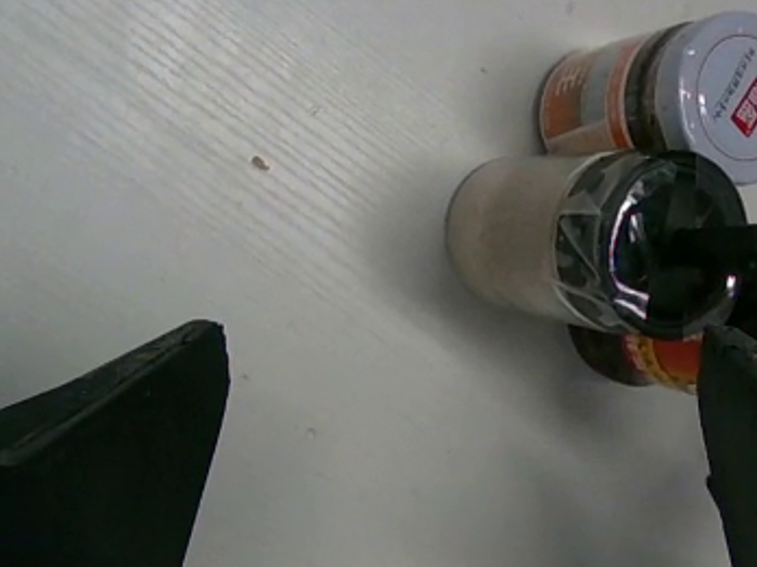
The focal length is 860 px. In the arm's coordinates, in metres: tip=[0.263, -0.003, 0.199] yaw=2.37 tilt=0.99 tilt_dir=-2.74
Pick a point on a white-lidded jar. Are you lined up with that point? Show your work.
White-lidded jar: at (710, 87)
Going straight down, the gripper lands at: (221, 292)
Gap right in the image ~ 0.139 m
Gap up in the image ~ 0.071 m
Image right, in the arm's axes = (cos(yaw), sin(yaw)) = (cos(2.37), sin(2.37)) = (-0.717, 0.697)
Image up, in the arm's axes = (-sin(yaw), cos(yaw)) = (-0.697, -0.717)
Move = gap right * image right + gap up * image up = 0.139 * (-0.717, 0.697) + 0.071 * (-0.697, -0.717) = (-0.149, 0.046) m
Target = tip + move = (0.263, -0.003) + (-0.149, 0.046) = (0.114, 0.043) m
Length of the move = sqrt((-0.149)**2 + 0.046**2) = 0.156 m
Lined up (within 0.02 m)? 0.156 >= 0.02, so no
